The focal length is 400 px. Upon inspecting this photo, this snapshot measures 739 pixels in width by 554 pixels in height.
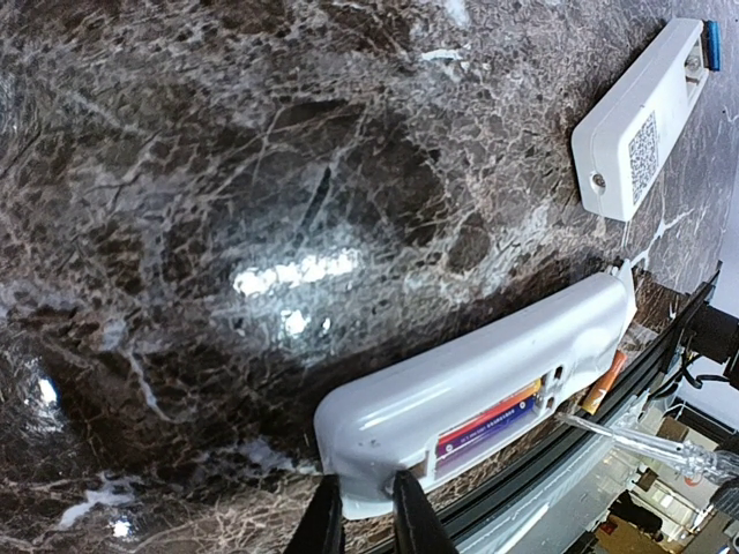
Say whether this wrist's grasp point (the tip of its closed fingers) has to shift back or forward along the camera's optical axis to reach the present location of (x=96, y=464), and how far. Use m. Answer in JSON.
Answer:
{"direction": "back", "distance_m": 0.022}

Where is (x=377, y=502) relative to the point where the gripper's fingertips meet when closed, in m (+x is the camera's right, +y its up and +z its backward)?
(0.002, -0.006, -0.002)

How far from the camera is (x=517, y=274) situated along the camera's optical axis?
0.12m

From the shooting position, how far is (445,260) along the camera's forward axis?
0.10m

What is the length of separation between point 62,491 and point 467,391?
0.348 ft

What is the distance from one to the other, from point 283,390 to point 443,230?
0.185ft

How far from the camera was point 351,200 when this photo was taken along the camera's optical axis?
0.08 m

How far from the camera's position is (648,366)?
30.6 cm

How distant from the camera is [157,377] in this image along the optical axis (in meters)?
0.07

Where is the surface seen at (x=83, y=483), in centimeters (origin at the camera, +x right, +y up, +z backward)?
(-6.5, -4.8, -6.9)

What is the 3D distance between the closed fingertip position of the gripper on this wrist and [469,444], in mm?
35

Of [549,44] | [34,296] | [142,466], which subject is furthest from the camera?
[549,44]

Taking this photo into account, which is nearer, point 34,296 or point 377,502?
point 34,296

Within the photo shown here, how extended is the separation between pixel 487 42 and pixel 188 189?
81 millimetres

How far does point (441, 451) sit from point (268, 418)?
4.8cm

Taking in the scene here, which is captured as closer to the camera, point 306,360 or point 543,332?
point 306,360

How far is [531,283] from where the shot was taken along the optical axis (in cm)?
13.0

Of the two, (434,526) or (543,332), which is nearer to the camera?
(434,526)

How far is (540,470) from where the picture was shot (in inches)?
8.54

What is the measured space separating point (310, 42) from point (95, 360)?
0.07 meters

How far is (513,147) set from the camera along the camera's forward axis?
10.3 centimetres

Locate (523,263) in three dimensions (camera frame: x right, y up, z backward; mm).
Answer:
(54, 5, -124)

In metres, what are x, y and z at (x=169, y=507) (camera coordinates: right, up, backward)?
(-0.050, -0.060, -0.084)

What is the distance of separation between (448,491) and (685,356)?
0.42m

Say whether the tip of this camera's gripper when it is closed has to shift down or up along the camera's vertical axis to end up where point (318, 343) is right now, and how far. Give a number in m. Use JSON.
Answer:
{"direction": "up", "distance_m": 0.039}

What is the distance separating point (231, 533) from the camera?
0.323 feet

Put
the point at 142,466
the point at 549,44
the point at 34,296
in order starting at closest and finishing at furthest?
the point at 34,296
the point at 142,466
the point at 549,44
